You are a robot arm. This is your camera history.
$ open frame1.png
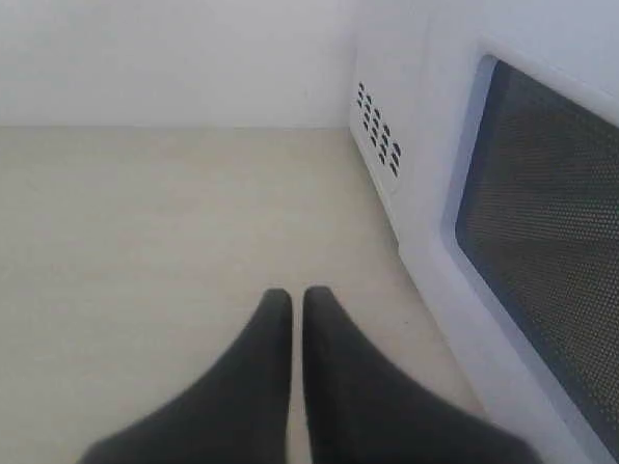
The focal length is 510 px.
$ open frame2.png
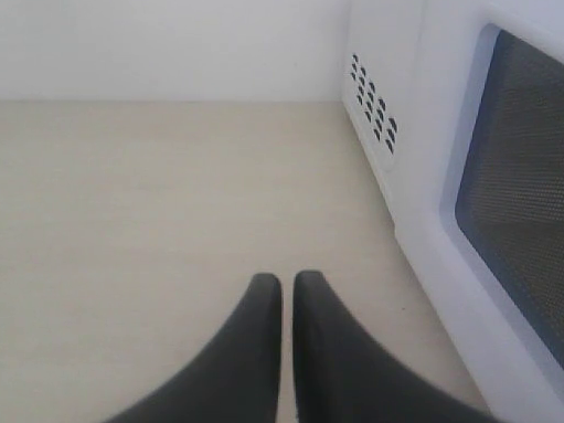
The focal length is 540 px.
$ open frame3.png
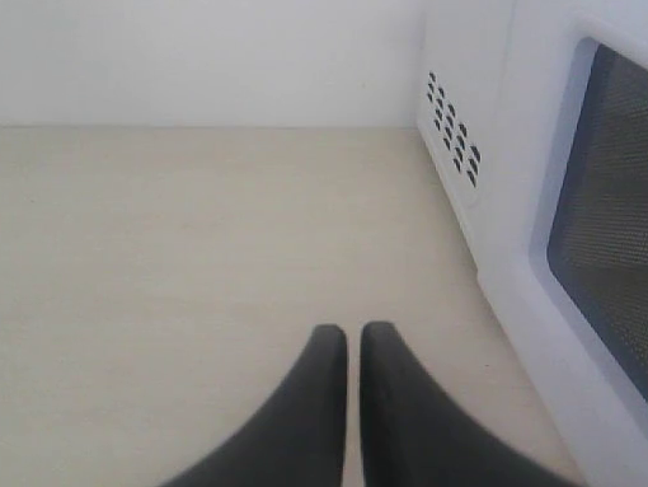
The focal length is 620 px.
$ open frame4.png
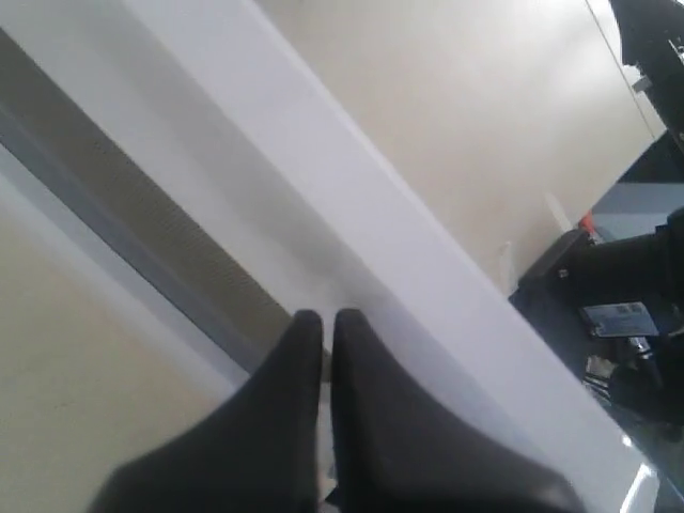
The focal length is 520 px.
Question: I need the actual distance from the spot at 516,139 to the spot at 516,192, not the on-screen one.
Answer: Somewhere around 0.061 m.

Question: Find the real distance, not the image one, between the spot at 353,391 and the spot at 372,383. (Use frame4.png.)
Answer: Approximately 0.003 m.

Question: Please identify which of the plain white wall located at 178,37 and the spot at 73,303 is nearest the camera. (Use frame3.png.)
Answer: That would be the spot at 73,303.

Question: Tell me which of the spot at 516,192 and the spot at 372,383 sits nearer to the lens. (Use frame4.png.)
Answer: The spot at 372,383 is nearer the lens.

